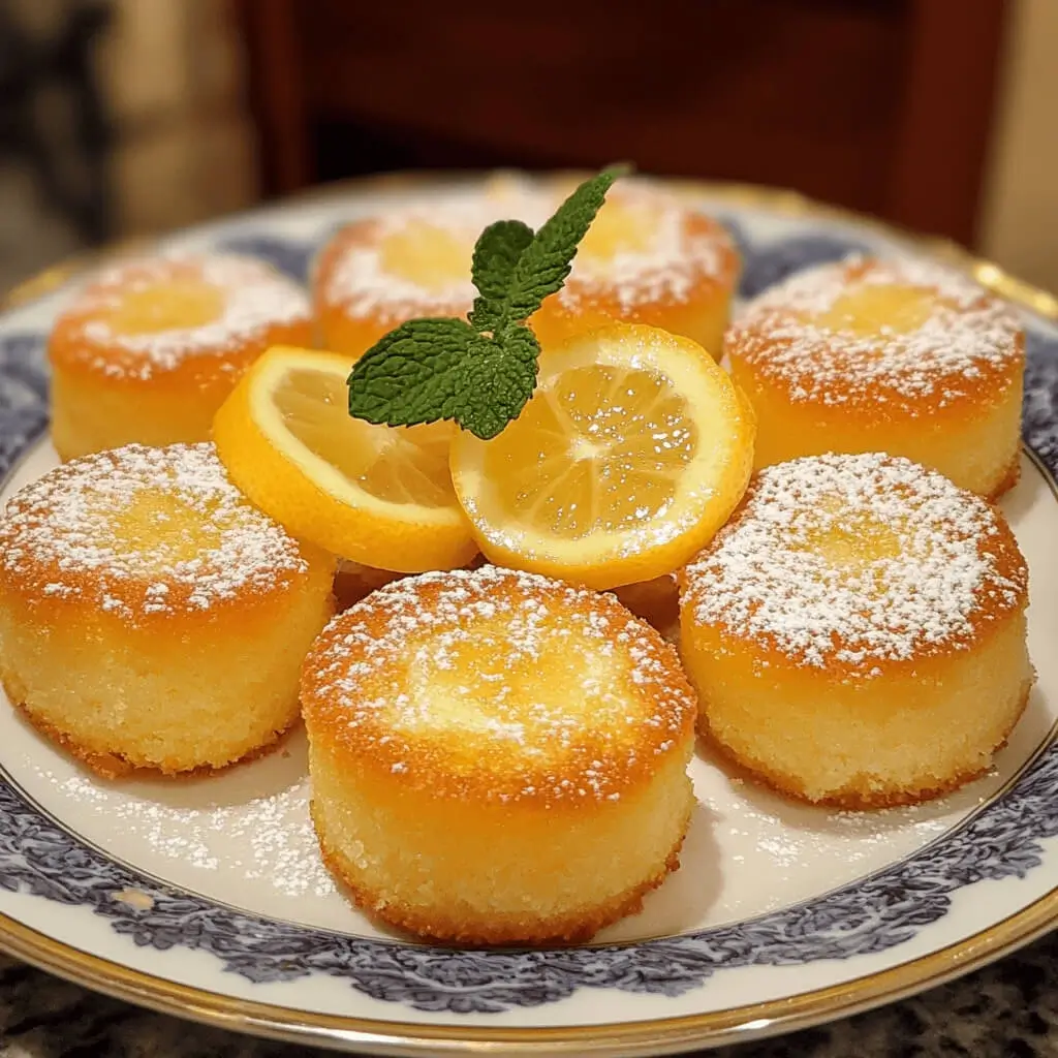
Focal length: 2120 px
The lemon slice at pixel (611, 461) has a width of 59 mm.
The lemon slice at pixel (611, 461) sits 421 mm from the camera.
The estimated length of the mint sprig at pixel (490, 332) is 70 mm.
